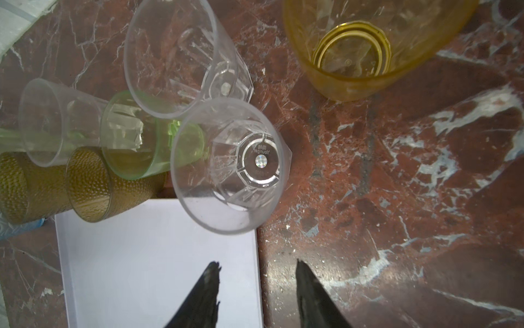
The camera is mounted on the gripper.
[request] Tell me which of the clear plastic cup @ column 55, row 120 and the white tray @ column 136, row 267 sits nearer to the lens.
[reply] the clear plastic cup
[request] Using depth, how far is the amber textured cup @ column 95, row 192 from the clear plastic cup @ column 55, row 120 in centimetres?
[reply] 10.2 centimetres
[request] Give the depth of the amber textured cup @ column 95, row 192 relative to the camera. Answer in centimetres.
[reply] 20.7 centimetres
